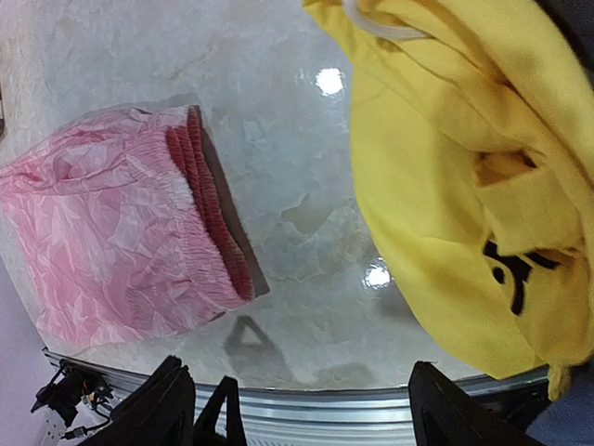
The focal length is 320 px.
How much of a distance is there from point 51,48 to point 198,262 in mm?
347

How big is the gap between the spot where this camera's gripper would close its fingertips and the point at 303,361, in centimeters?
22.6

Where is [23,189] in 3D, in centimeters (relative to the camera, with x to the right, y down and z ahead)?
(-44.6, -5.3, 37.7)

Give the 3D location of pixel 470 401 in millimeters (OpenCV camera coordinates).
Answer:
(44, 46, 64)

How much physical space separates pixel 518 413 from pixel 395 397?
133mm

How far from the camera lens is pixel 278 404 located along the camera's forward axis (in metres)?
0.339

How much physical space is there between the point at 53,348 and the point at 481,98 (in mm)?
881

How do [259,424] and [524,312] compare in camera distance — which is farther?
[259,424]

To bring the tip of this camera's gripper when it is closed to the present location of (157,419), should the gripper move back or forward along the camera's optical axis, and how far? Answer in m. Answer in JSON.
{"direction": "back", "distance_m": 0.028}

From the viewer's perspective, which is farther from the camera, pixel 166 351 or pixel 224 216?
pixel 166 351

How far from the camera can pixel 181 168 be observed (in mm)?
218

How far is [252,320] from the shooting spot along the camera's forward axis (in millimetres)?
302

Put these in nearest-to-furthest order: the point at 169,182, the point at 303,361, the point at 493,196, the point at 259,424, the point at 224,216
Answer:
the point at 493,196 < the point at 169,182 < the point at 224,216 < the point at 303,361 < the point at 259,424

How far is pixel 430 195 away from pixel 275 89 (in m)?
0.153

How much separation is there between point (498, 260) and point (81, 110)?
1.308ft

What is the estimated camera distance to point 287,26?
0.659ft

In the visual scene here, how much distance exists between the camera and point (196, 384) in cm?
38.1

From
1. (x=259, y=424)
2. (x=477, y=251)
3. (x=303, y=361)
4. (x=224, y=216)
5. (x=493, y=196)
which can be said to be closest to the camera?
(x=493, y=196)

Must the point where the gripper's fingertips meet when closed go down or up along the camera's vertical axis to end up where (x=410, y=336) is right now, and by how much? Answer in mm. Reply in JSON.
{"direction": "down", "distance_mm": 48}

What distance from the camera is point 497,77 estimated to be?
7.3cm

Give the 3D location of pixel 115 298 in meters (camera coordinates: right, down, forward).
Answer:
(-0.225, 0.094, 0.338)

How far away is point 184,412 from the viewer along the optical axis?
0.272ft

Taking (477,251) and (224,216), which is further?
(224,216)

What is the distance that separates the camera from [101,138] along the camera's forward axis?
0.799 feet

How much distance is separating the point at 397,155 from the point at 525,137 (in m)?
0.055

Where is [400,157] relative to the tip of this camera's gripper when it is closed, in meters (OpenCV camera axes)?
(0.038, -0.078, 0.024)

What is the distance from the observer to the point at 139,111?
0.262 m
